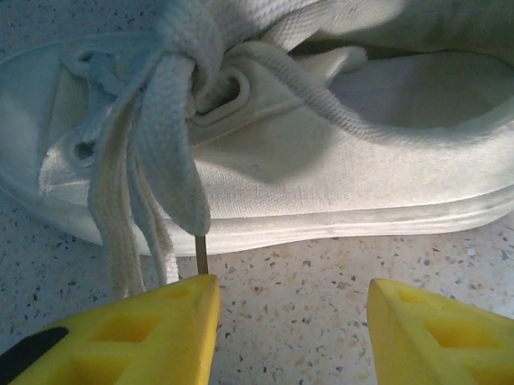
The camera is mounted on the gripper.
Q1. Verify: TCP axis passes within 20 mm of the eyelet at column 202, row 120. Yes or no?
A1. no

Q2. whats the distance to the shoe from the gripper fingers
A2. The gap from the gripper tips to the shoe is around 51 mm.

Q3. What is the forward (approach-axis) distance from the jaw tips to the eyelet at column 202, row 120?
A3. Measured along the approach axis, the fingertips are short of the eyelet at column 202, row 120 by 29 mm.

